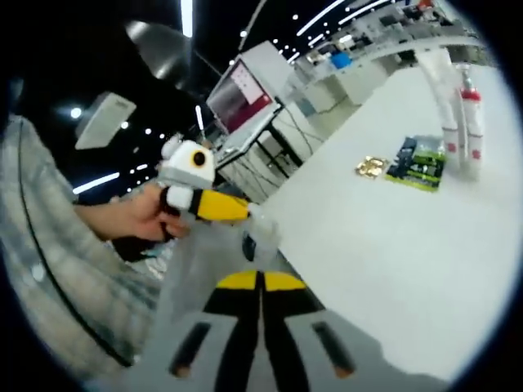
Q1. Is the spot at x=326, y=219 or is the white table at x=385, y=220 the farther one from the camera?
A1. spot at x=326, y=219

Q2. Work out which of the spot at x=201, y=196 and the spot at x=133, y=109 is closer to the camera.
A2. spot at x=201, y=196

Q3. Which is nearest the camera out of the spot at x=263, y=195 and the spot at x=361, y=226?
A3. spot at x=361, y=226

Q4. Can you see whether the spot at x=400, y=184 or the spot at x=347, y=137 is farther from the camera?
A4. spot at x=347, y=137

